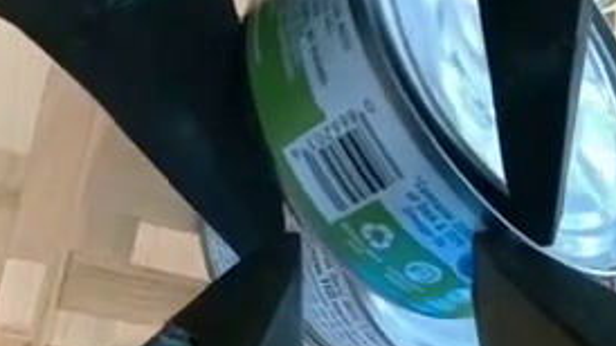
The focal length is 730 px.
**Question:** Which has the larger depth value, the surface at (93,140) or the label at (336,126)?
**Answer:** Between the surface at (93,140) and the label at (336,126), the more distant from the lens is the surface at (93,140).

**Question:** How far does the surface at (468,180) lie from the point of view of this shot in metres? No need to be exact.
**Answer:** The camera sees the surface at (468,180) at a depth of 0.11m.

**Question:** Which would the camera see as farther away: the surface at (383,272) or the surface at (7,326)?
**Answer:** Of the surface at (383,272) and the surface at (7,326), the more remote from the camera is the surface at (7,326).

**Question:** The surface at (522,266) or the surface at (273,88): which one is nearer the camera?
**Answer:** In this photo, of the surface at (522,266) and the surface at (273,88), the one closer to the camera is the surface at (522,266).

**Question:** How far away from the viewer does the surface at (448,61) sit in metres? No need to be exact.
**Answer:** Measured from the camera, the surface at (448,61) is 0.12m away.

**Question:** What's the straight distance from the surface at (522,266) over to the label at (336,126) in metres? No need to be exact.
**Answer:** Measured in 3D, the distance from the surface at (522,266) to the label at (336,126) is 0.04m.

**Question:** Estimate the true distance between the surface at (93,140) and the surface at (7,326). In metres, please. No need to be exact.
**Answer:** The segment joining the surface at (93,140) and the surface at (7,326) has a length of 0.18m.

